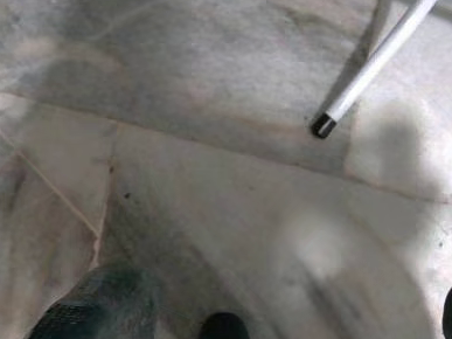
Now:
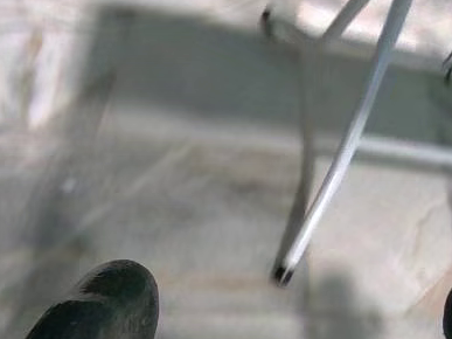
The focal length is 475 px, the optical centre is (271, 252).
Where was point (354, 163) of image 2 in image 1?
[436, 15]
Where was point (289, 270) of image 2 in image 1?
[331, 121]
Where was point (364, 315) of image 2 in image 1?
[401, 189]
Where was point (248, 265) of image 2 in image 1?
[287, 108]
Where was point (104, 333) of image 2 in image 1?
on the gripper
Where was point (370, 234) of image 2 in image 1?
[432, 104]
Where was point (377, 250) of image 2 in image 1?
[435, 124]
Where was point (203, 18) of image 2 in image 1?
out of view
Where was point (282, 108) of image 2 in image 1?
out of view
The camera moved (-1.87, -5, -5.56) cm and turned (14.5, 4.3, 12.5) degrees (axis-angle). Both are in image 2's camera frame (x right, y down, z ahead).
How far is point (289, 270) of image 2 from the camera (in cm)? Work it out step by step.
Same point in image 1: (331, 121)
Lens distortion: small
With the camera's turn undone = (331, 121) rotated by (-14.5, -4.3, -12.5) degrees = (278, 238)
Disparity in y = 238 - 270 = -32 px
Pixels from centre = 238 - 252 = -14 px
Depth = (focal length * move down - pixels from centre * move ahead) / disparity = (475 * (-5) - (-14) * (-5.56)) / (-32) = (-2375 - 77.84) / (-32) = -2452.84 / (-32) = 76.7 cm
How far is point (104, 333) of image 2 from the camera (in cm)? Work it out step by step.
Same point in image 1: it moves with the camera, so can't triangulate
Depth by eye ≈ 7.0 cm
